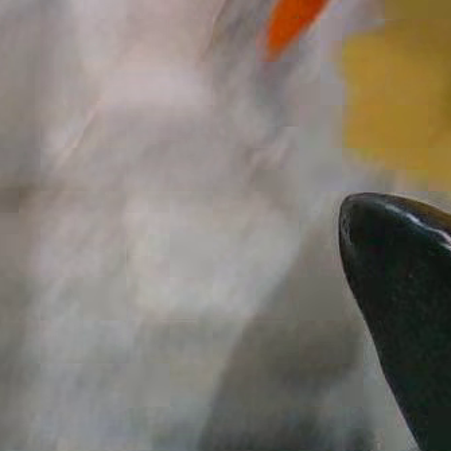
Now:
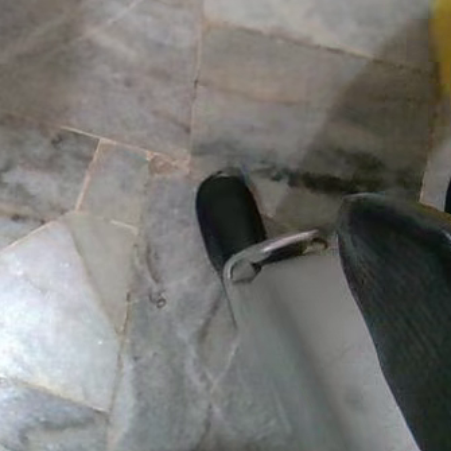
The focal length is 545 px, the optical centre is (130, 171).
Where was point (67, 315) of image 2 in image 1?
out of view
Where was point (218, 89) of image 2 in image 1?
[165, 376]
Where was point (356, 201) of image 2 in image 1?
on the gripper
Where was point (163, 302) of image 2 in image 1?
out of view
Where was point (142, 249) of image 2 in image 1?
out of view
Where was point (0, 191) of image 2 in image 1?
out of view
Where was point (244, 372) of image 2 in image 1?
out of view
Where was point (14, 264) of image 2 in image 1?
out of view
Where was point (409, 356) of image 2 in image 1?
on the gripper
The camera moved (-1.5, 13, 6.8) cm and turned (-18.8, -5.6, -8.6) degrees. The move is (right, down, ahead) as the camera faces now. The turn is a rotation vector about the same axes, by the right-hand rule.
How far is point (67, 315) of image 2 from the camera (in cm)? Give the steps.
Same point in image 1: out of view, so can't triangulate
Estimated depth ≈ 64.4 cm
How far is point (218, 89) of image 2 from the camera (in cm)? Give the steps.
Same point in image 1: (165, 376)
Lens distortion: small
With the camera's turn undone = (165, 376) rotated by (18.8, 5.6, 8.6) degrees = (199, 196)
Disparity in y = 196 - 89 = 107 px
Pixels from centre = 196 - 171 = 25 px
Depth = (focal length · move down - pixels from centre · move ahead) / disparity = (545 · 13 - 25 · 6.8) / 107 = (7085 - 170) / 107 = 6915 / 107 = 64.6 cm
